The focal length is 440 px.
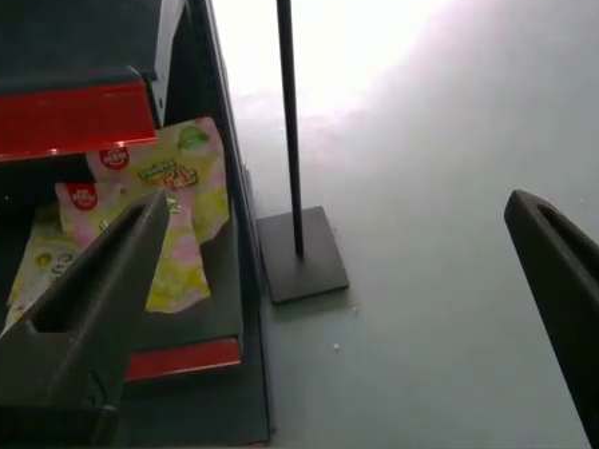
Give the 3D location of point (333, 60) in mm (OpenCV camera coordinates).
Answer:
(128, -613, 1630)

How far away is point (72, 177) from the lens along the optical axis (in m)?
0.702

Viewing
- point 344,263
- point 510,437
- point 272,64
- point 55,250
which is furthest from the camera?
point 272,64

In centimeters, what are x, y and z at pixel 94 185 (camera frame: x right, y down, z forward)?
(-24.6, -4.7, 52.4)

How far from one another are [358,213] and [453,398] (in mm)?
537

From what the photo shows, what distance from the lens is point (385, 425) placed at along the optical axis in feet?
3.159

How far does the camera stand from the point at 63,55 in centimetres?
28.1

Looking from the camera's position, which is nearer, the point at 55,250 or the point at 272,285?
the point at 55,250

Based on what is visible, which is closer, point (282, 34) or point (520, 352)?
point (282, 34)

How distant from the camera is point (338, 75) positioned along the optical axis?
158.2 cm

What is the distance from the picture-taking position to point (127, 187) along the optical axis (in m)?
0.542

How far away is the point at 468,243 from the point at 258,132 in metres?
0.744

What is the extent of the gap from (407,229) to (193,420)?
72.8 cm

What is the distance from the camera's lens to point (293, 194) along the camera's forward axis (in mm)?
1013

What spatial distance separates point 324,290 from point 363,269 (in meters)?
0.125

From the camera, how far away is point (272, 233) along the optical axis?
3.973 feet

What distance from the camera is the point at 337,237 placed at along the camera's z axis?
1.219 m

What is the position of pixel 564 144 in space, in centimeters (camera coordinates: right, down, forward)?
(84.5, -25.3, 138.2)

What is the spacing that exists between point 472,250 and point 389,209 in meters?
0.251

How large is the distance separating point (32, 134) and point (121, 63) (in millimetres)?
70

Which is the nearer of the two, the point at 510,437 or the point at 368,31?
the point at 510,437

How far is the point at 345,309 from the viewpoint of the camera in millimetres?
1107

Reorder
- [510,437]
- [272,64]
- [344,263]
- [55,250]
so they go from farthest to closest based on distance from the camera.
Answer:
[272,64] → [344,263] → [510,437] → [55,250]
